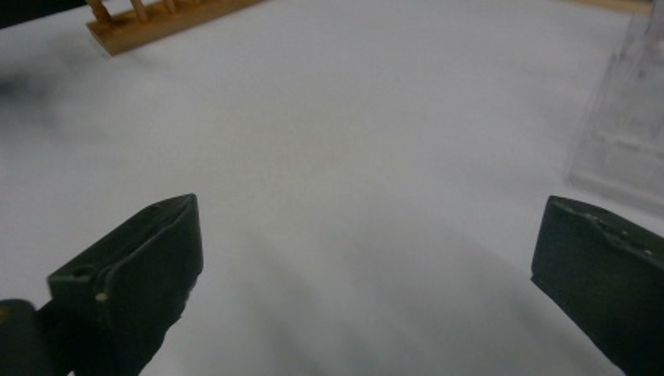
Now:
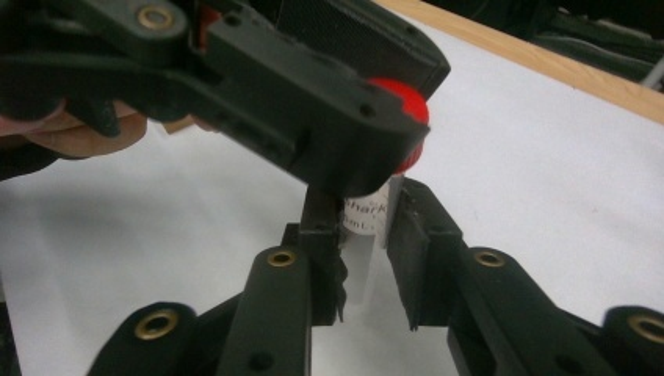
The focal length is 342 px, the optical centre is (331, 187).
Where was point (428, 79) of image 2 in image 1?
moved
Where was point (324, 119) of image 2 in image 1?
moved
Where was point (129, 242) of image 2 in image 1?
[62, 128]
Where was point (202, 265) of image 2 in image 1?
[131, 136]
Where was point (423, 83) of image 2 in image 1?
moved
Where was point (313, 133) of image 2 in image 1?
moved
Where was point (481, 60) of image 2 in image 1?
out of view
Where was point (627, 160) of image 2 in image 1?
[546, 30]
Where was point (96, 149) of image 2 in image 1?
out of view
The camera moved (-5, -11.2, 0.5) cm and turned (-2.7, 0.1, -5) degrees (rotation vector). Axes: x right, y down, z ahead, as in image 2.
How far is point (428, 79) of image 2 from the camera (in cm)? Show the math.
Same point in image 1: it moved, so can't triangulate
Depth ~ 6.3 cm
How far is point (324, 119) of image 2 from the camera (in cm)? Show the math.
Same point in image 1: it moved, so can't triangulate
Depth ~ 4.6 cm
